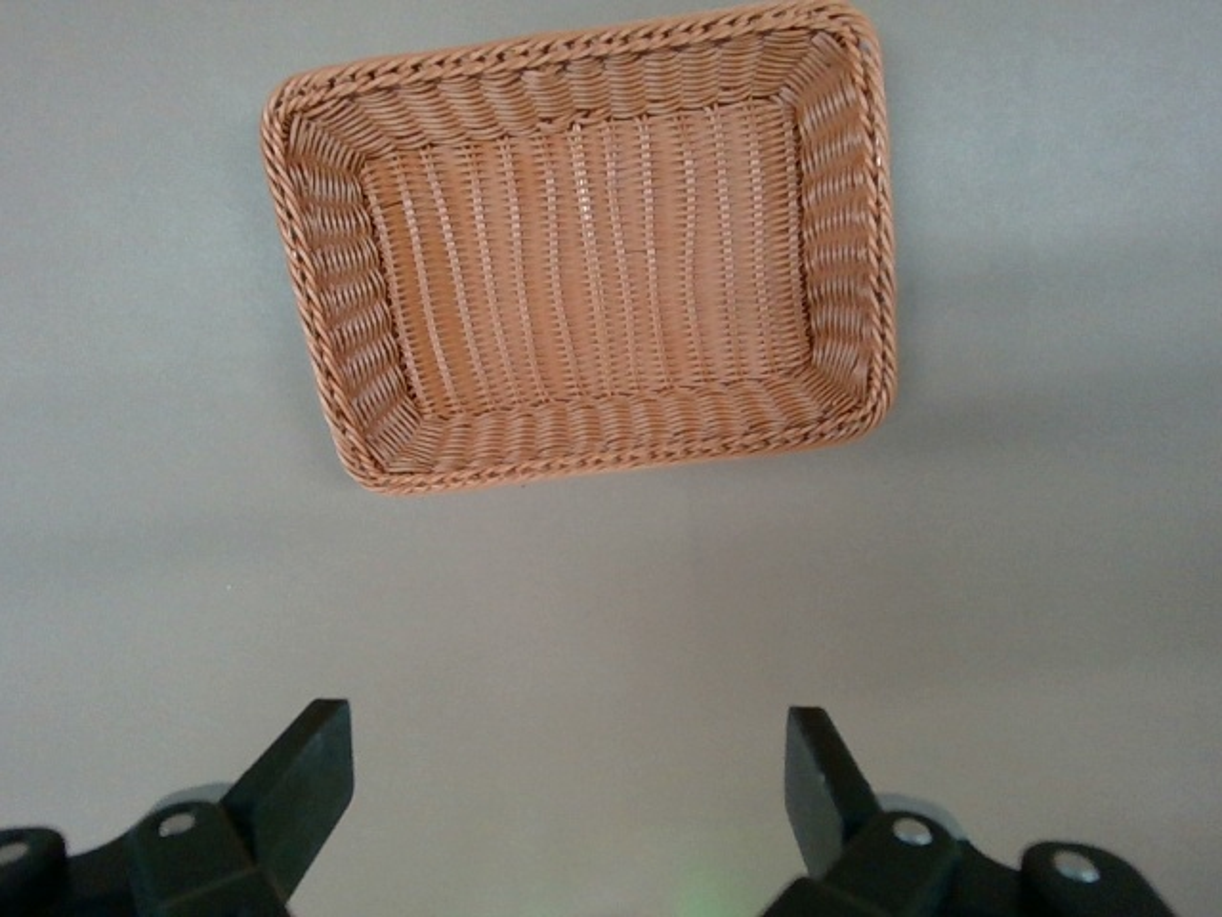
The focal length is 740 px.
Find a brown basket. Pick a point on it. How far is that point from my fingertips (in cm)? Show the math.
Where the fingertips would meet: at (570, 746), depth ≈ 16.4 cm
Brown basket: at (583, 249), depth ≈ 48.0 cm
Forward = object depth − fingertip depth = 48.0 − 16.4 = 31.6 cm
Right of the fingertips ≈ -1.2 cm
Down from the fingertips ≈ -20.3 cm
Distance = √(forward² + right² + down²) = √(31.6² + (-1.2)² + (-20.3)²) = 37.6 cm
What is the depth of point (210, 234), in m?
0.483
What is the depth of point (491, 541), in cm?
54.1
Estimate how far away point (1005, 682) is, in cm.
57.1
